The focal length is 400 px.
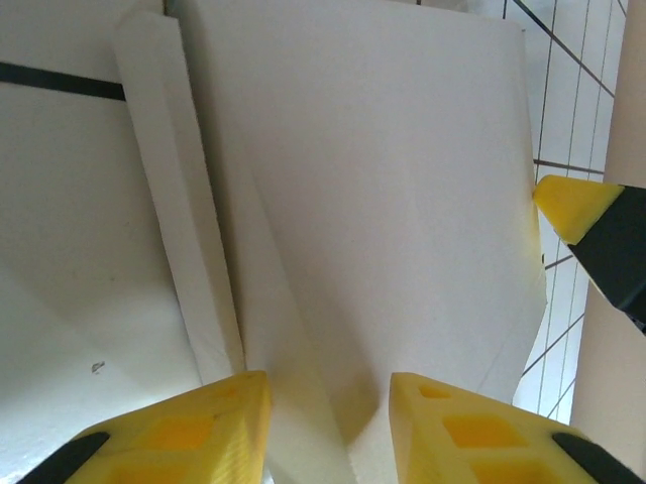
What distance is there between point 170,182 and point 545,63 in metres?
0.338

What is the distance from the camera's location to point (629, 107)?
0.543 m

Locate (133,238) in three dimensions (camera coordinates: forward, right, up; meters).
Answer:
(0.105, -0.049, 0.002)

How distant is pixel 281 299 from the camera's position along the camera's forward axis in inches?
3.32

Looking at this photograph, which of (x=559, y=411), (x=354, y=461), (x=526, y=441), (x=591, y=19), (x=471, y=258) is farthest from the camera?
(x=559, y=411)

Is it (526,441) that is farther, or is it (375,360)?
(375,360)

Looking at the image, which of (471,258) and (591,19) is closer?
(471,258)

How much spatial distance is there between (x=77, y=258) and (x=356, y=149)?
73 millimetres

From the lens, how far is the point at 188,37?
73mm

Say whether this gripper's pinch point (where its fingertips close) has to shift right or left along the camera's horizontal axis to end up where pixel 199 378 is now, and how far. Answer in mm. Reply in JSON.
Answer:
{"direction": "left", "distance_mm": 40}

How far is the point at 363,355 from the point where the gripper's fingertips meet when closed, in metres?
0.012

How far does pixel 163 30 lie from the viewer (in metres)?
0.073

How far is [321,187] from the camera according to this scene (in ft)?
0.294

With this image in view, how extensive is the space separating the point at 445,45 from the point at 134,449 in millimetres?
146

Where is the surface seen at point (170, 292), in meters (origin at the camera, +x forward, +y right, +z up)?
(0.114, -0.043, -0.014)

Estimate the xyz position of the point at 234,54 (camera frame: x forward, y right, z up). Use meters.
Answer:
(0.075, -0.016, 0.036)

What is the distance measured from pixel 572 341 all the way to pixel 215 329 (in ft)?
1.935

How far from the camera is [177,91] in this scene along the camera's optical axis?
0.077 m

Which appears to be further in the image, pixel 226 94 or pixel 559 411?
pixel 559 411

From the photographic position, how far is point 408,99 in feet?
0.387

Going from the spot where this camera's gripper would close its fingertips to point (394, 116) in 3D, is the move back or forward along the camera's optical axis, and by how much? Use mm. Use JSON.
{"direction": "forward", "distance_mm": 18}

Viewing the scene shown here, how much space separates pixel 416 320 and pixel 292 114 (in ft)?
0.226

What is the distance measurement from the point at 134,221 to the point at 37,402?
4.9 centimetres

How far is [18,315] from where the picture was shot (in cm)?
8.9

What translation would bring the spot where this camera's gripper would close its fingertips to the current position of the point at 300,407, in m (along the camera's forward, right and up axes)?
(-0.003, -0.006, -0.003)

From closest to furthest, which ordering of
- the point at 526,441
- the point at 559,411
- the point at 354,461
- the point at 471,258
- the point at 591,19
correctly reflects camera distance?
the point at 526,441 → the point at 354,461 → the point at 471,258 → the point at 591,19 → the point at 559,411

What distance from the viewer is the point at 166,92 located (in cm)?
7.6
